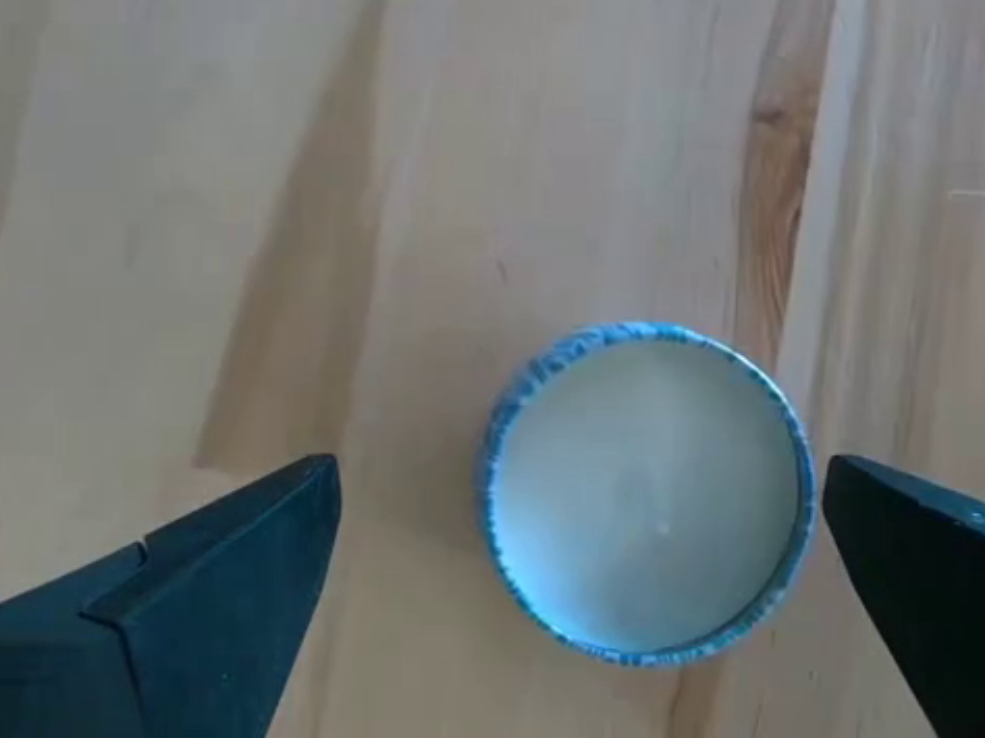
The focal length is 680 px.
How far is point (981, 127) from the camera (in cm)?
15.5
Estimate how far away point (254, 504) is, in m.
0.08
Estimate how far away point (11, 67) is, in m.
0.14
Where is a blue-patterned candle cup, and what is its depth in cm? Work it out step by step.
Pixel: (647, 495)
Edges: (647, 323), (647, 666)
Size in pixels = 666 - 323 = 343 px
Physical size ≈ 5.9 cm
Depth = focal length × physical size / size in pixels = 680 × 5.9 / 343 = 11.7 cm
